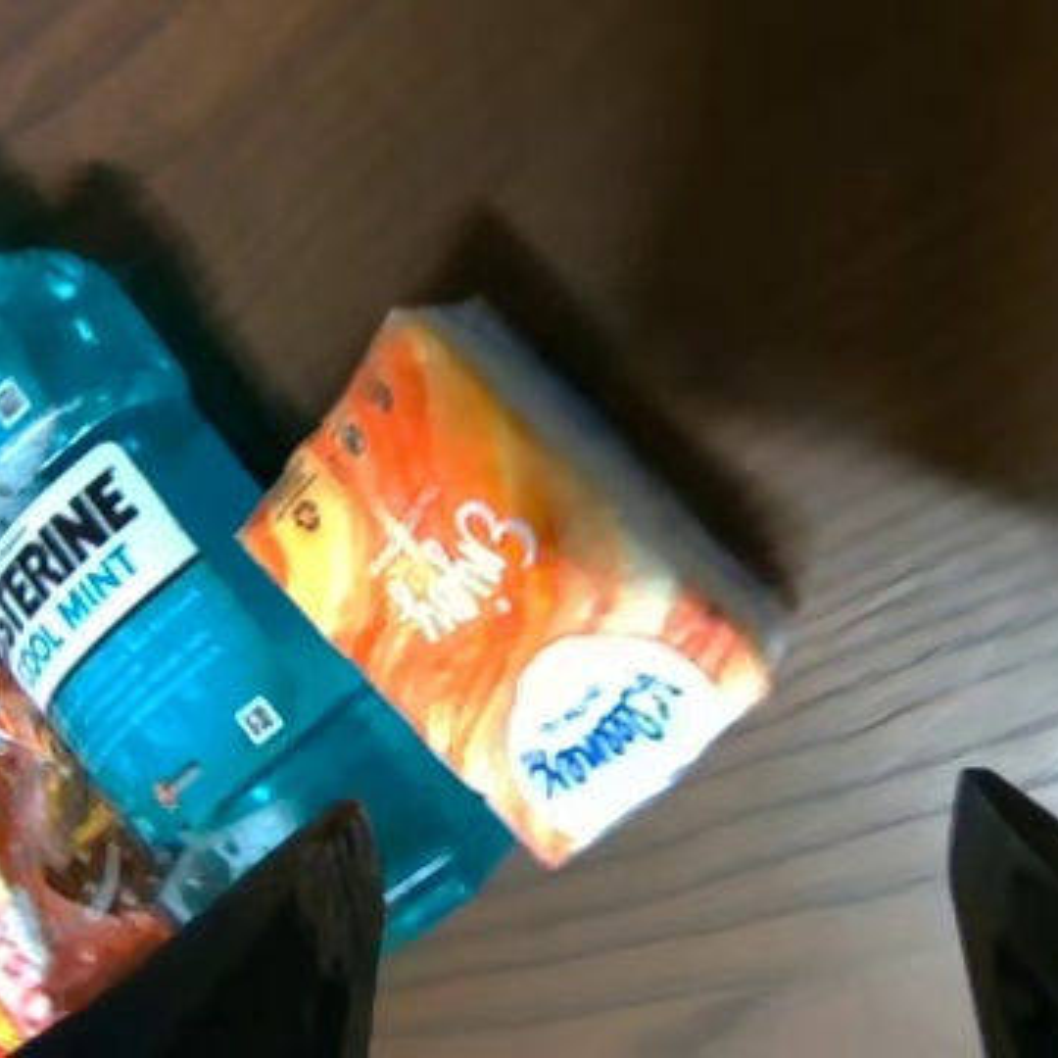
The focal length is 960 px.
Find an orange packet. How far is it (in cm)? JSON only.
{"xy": [521, 621], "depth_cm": 13.0}
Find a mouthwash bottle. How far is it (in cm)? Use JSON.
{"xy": [95, 589], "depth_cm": 15.2}
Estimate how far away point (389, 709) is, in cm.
15.2
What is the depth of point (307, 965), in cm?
8.0
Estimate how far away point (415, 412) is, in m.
0.129
